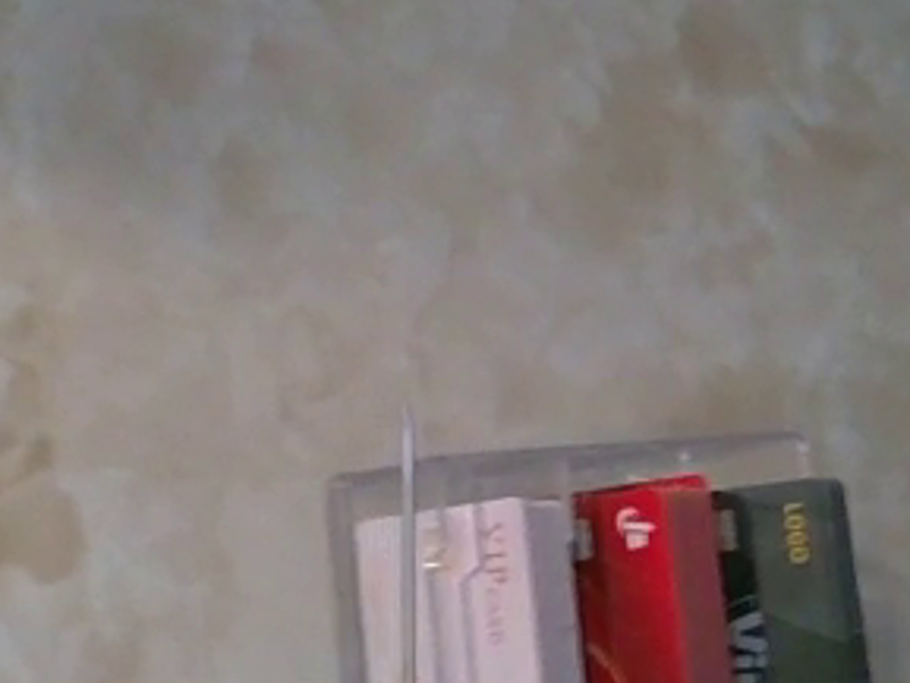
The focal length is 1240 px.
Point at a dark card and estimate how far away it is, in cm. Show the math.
Position in the image: (791, 640)
Edges: (735, 660), (864, 645)
Apparent span = √((864 − 735)² + (660 − 645)²) = 130 px
True span ≈ 3.2 cm
Distance = focal length × true span / apparent span = 1240 × 3.2 / 130 = 30.5 cm
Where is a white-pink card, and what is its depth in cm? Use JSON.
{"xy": [492, 656], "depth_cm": 31.7}
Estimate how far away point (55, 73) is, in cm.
35.7
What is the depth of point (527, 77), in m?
0.40
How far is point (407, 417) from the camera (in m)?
0.37
